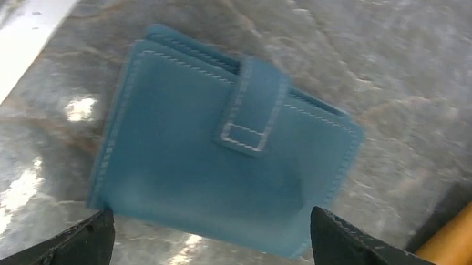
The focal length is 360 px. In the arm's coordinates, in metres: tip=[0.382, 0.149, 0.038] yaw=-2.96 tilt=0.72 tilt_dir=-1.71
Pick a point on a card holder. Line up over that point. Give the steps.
Card holder: at (217, 151)
Spot straight below the gripper: (207, 216)
Error right in the image ≈ 0.003 m
Error up in the image ≈ 0.028 m
Image right, in the arm's axes = (cos(yaw), sin(yaw)) = (cos(-2.96), sin(-2.96)) = (-0.984, -0.181)
Image up, in the arm's axes = (-sin(yaw), cos(yaw)) = (0.181, -0.984)
Move = error right · image right + error up · image up = 0.003 · (-0.984, -0.181) + 0.028 · (0.181, -0.984) = (0.002, -0.028) m
Target = tip + move = (0.382, 0.149) + (0.002, -0.028) = (0.384, 0.121) m
Length of the move = √(0.002² + (-0.028)²) = 0.028 m
Lined up before the move (within 0.02 m)? 0.028 ≥ 0.02, so no
